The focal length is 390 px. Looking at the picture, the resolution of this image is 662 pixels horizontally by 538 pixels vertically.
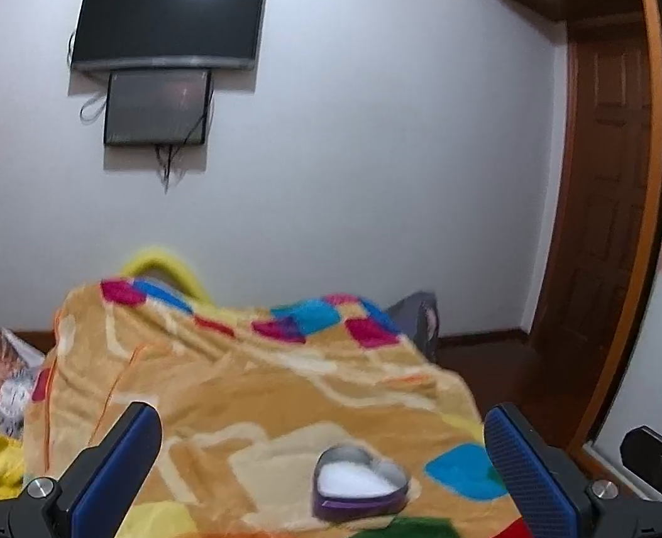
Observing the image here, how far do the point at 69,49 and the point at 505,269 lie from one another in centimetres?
238.4

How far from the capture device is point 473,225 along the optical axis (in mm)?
1879

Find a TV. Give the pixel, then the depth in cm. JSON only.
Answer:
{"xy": [171, 21], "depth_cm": 113.1}

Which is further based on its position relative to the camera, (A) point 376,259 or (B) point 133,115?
(A) point 376,259

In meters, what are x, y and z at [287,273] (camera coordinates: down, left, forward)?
(0.016, 0.182, 1.627)

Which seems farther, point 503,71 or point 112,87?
point 503,71

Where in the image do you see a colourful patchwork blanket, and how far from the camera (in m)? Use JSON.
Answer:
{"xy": [259, 413], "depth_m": 0.451}

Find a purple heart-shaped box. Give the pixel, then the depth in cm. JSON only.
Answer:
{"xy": [361, 484], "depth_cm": 35.0}

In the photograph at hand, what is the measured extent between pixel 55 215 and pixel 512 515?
64.64 inches

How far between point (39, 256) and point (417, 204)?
1667 mm

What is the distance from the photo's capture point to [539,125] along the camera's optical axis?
6.123 ft

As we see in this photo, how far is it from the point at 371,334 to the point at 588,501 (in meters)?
0.834

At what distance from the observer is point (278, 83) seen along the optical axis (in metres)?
1.402

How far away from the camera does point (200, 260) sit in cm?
149.0

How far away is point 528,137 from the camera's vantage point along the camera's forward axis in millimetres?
1863

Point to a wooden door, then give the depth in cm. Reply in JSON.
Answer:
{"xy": [605, 231], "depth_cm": 162.1}

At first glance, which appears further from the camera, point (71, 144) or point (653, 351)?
point (71, 144)

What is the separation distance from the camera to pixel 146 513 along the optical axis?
25.2 centimetres

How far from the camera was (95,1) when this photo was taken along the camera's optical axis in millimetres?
995

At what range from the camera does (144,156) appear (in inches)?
51.59

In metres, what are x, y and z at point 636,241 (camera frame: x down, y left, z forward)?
(-0.165, -1.467, 1.432)
